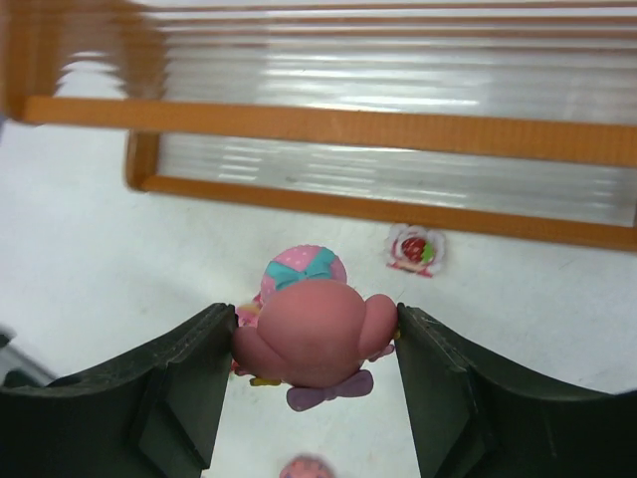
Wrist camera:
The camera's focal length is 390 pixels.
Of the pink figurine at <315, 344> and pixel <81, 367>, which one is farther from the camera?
pixel <81, 367>

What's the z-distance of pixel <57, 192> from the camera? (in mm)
474

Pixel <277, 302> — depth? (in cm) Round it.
13

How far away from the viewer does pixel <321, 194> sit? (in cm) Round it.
37

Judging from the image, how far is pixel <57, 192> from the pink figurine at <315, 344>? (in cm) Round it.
48

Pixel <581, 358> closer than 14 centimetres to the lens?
Nope

